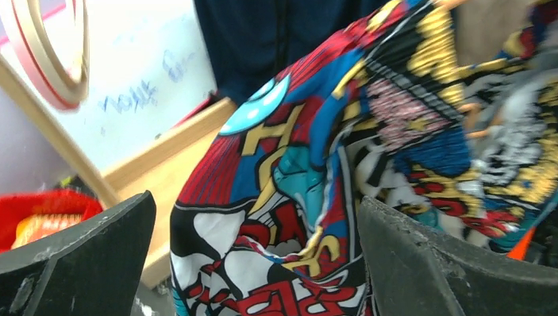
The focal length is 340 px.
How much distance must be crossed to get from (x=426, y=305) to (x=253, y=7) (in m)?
0.559

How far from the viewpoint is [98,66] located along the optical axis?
0.630 metres

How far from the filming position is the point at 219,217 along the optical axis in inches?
7.93

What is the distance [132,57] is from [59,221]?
1.108 feet

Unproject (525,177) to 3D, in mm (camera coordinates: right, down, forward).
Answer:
(170, 13, 245)

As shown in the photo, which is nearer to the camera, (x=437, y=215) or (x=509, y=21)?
(x=437, y=215)

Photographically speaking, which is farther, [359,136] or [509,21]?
[509,21]

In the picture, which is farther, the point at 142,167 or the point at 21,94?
the point at 142,167

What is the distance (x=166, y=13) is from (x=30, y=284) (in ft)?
2.411

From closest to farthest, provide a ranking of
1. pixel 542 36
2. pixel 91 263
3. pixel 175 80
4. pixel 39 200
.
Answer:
pixel 91 263, pixel 542 36, pixel 39 200, pixel 175 80

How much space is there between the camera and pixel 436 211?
0.220m

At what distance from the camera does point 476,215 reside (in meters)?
0.214

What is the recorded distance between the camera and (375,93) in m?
0.173

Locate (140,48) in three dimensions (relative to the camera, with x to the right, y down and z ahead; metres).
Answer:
(-0.279, -0.219, 0.671)

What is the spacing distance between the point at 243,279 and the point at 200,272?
2.9cm

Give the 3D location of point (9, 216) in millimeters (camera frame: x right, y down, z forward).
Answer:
(-479, 104, 574)

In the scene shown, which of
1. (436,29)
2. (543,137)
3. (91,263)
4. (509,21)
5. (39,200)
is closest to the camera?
(91,263)

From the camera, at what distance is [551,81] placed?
23.4 centimetres

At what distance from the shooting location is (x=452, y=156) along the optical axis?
19.2 cm

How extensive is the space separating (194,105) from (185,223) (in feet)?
1.871

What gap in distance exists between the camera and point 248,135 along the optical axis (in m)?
0.176

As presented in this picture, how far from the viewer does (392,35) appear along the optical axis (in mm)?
159
